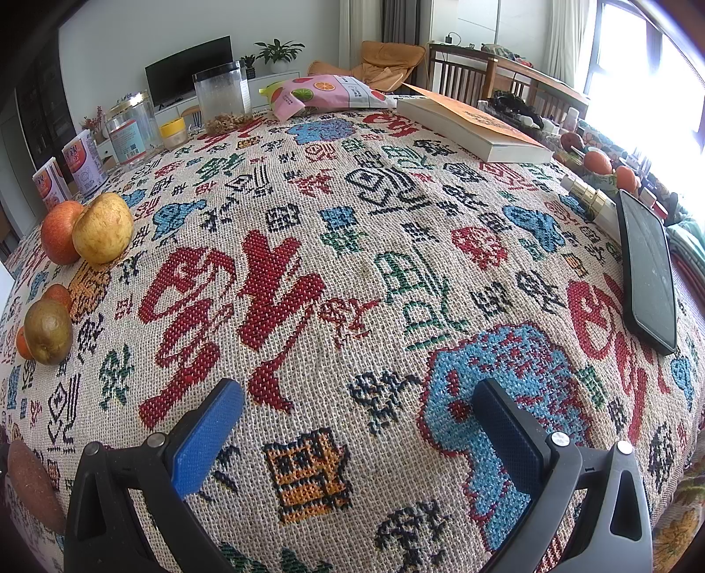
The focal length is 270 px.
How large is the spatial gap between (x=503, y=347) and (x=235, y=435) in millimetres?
132

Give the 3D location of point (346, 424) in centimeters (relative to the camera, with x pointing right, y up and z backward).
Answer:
(-0.4, -4.9, -10.3)

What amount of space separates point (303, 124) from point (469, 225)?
286 millimetres

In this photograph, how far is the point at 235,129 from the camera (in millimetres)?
329

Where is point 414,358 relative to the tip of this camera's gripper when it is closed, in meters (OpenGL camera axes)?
(0.025, 0.011, 0.009)

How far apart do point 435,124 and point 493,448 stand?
0.361 meters

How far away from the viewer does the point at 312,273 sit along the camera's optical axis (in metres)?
0.149

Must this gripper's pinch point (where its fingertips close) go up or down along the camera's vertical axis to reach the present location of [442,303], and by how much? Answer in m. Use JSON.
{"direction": "up", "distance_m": 0.036}

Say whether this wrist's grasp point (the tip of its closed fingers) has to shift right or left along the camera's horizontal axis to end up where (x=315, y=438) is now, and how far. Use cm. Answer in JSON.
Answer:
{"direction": "left", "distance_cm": 1.8}

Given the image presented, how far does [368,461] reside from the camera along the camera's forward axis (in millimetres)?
93

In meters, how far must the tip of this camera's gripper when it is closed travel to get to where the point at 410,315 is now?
0.040

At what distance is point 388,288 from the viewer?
0.143 meters

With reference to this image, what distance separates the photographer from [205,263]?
15.8 centimetres

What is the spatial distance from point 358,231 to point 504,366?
0.118 meters

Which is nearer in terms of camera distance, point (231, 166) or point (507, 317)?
point (507, 317)

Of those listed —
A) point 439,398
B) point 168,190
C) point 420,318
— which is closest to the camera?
point 439,398

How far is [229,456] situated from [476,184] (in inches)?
10.48

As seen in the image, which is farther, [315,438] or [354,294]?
[354,294]

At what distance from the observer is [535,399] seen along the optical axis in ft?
0.342

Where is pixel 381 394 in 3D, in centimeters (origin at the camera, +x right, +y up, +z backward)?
(1.0, -3.9, -11.1)

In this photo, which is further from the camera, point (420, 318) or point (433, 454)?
point (420, 318)

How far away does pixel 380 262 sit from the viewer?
15.4cm

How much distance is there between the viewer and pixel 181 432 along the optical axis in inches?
2.61

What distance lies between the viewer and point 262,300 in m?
0.140

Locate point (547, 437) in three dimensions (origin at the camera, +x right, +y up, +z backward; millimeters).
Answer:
(59, -41, -61)

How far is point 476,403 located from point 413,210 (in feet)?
0.452

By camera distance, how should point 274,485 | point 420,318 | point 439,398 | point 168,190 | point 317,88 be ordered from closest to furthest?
point 274,485
point 439,398
point 420,318
point 168,190
point 317,88
